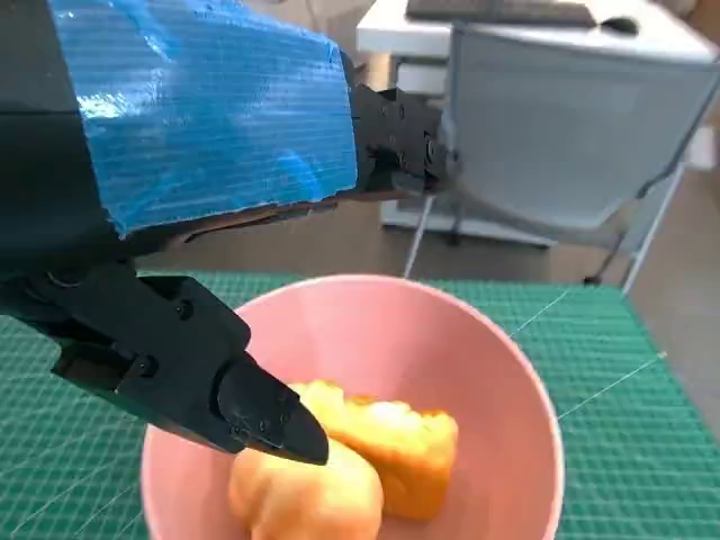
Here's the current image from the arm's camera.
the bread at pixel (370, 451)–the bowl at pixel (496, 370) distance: 8.8 centimetres
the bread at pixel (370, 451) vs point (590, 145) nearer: the bread at pixel (370, 451)
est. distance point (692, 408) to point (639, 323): 8.6 centimetres
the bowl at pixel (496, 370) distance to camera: 25.9 centimetres
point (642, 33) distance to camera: 94.2 centimetres
